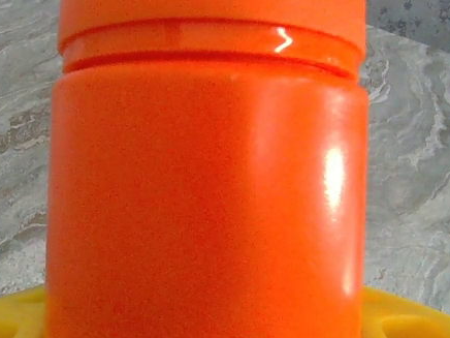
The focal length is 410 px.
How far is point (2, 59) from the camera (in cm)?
43.6
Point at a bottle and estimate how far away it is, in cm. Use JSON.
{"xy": [210, 135], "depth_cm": 5.1}
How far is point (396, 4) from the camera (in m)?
0.61
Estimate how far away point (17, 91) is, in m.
0.41
